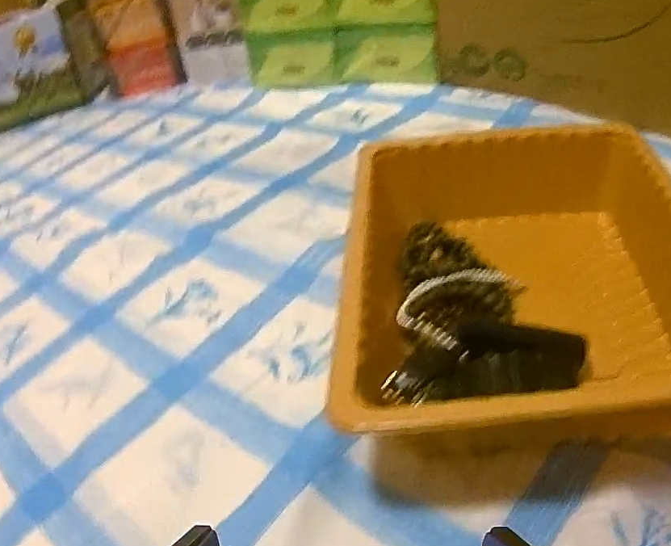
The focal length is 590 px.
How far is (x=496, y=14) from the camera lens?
612mm

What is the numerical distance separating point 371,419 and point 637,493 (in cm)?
13.4

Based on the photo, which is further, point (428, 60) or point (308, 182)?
point (428, 60)

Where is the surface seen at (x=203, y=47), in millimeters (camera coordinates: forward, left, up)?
(848, 195, 344)

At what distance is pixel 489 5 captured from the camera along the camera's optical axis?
61.2 centimetres

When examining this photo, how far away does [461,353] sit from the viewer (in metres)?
0.299

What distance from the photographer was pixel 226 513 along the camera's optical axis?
0.277 m

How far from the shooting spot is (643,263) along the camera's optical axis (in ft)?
1.189

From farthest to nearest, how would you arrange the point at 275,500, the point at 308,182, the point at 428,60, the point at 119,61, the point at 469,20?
the point at 119,61, the point at 428,60, the point at 469,20, the point at 308,182, the point at 275,500

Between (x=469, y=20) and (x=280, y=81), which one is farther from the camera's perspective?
(x=280, y=81)

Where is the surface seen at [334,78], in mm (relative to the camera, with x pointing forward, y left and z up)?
(768, 2, 257)

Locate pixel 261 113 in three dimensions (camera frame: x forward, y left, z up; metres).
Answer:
(0.734, 0.092, 0.201)

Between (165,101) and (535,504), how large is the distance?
800 mm

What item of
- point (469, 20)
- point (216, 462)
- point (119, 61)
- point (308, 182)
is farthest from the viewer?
point (119, 61)

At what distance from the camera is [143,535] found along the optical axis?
27.3cm

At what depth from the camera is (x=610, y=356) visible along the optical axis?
1.050 ft

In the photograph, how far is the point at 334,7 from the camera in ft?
2.359

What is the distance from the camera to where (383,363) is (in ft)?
0.995

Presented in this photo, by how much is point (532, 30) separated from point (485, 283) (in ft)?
1.227

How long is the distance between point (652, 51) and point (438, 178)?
0.284 metres

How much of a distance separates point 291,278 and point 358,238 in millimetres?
95

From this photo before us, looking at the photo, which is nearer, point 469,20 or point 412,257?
point 412,257

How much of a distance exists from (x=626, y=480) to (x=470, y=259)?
0.576 ft
